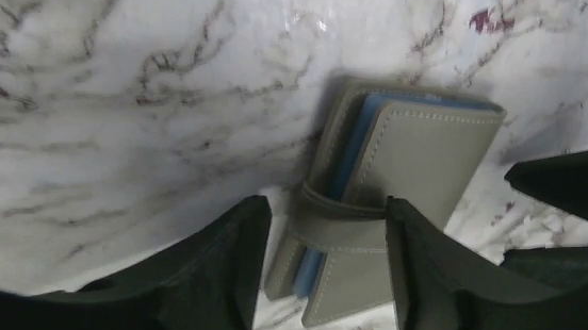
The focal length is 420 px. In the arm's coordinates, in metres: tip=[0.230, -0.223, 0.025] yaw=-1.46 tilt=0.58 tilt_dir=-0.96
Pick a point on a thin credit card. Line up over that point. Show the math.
Thin credit card: pixel (311, 263)
Spot straight below the gripper: (325, 206)
Offset right in the image ~ -0.007 m
Offset up in the image ~ -0.025 m
Image right, in the arm's axes = (cos(yaw), sin(yaw)) = (cos(-1.46), sin(-1.46)) = (0.111, -0.994)
Image up, in the arm's axes = (-sin(yaw), cos(yaw)) = (0.994, 0.111)
Move = offset right * image right + offset up * image up = -0.007 * (0.111, -0.994) + (-0.025) * (0.994, 0.111) = (-0.026, 0.004) m
Target = tip + move = (0.230, -0.223) + (-0.026, 0.004) = (0.204, -0.219) m
Length of the move = sqrt((-0.026)**2 + 0.004**2) = 0.026 m
Lined up before moving (within 0.02 m)? 0.026 >= 0.02, so no
